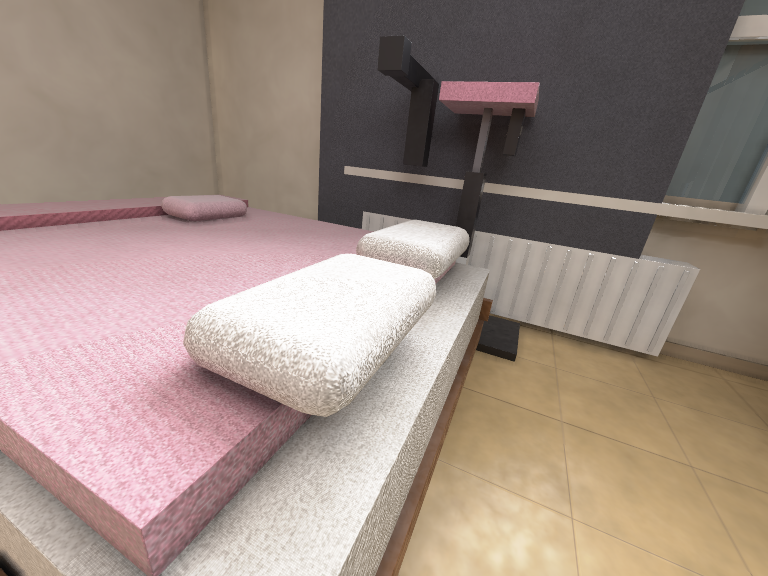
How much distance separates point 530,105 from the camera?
4.813 feet

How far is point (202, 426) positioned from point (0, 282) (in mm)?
805

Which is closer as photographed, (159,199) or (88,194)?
(159,199)

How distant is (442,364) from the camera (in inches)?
32.21

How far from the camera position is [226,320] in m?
0.510

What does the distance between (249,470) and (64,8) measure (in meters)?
3.024

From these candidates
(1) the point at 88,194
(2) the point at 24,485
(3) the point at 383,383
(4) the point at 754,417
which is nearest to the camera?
(2) the point at 24,485

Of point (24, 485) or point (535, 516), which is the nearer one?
point (24, 485)

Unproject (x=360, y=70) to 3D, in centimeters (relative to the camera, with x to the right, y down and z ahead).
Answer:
(-15.3, -141.8, 207.6)

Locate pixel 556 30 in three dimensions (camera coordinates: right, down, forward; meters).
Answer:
(0.880, -1.313, 1.623)

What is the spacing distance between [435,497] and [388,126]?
2.056 m

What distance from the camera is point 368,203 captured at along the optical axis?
232.8 centimetres

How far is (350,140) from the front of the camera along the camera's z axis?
88.33 inches

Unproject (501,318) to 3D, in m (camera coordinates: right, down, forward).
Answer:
(0.798, 0.207, 2.161)

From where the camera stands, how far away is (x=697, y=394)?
65.00 inches

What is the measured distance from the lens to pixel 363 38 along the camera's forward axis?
2.011 meters

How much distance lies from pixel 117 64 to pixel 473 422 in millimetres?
3223

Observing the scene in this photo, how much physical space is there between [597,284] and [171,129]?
3.395m

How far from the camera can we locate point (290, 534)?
0.417 m

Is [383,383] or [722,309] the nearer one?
[383,383]

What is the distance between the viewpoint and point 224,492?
1.418ft

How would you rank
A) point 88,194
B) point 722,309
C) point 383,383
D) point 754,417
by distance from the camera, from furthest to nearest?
point 88,194, point 722,309, point 754,417, point 383,383

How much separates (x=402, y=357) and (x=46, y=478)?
644 mm
